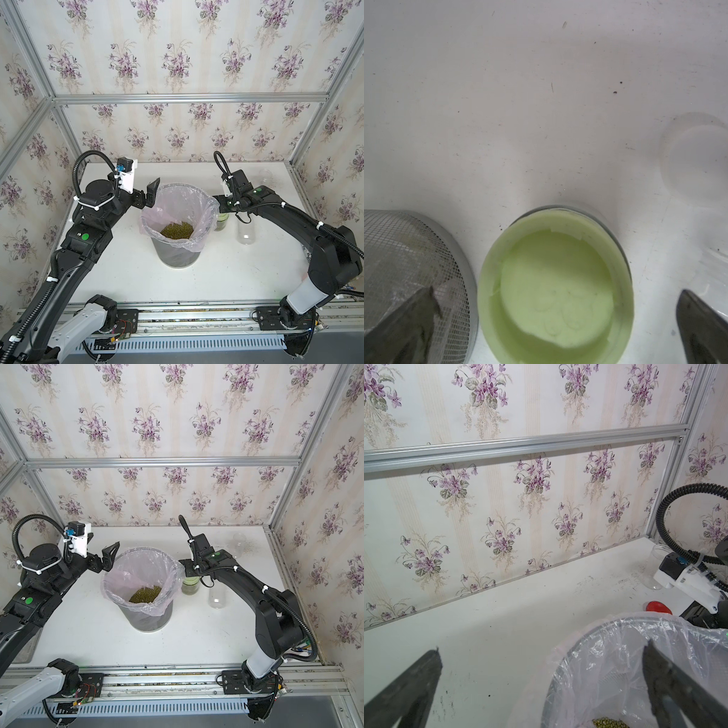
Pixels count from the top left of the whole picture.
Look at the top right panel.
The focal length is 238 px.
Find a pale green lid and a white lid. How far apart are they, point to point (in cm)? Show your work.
Pale green lid: at (554, 295), depth ≈ 12.5 cm
White lid: at (705, 161), depth ≈ 21.1 cm
Offset across the image ≈ 15.0 cm
Depth offset = 21.1 − 12.5 = 8.6 cm
Total distance = √(offset across the image² + depth offset²) = √(15.0² + 8.6²) = 17.3 cm
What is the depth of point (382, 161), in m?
0.268
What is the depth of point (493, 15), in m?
0.262
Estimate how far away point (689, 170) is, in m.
0.213
